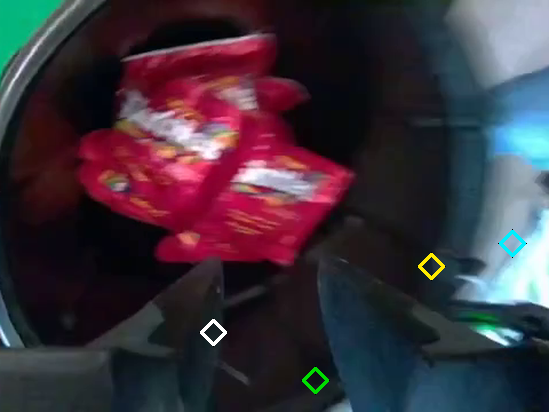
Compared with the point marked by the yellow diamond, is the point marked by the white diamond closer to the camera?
Yes
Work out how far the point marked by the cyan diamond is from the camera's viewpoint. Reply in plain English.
Seen from the camera, the point marked by the cyan diamond lies at a depth of 159 cm.
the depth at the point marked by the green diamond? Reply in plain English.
Along the camera's viewing axis, the point marked by the green diamond is 17 cm out.
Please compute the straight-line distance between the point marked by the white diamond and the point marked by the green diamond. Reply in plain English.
Between the point marked by the white diamond and the point marked by the green diamond, the distance is 11 cm.
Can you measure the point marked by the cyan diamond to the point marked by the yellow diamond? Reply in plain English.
The Euclidean distance from the point marked by the cyan diamond to the point marked by the yellow diamond measures 168 cm.
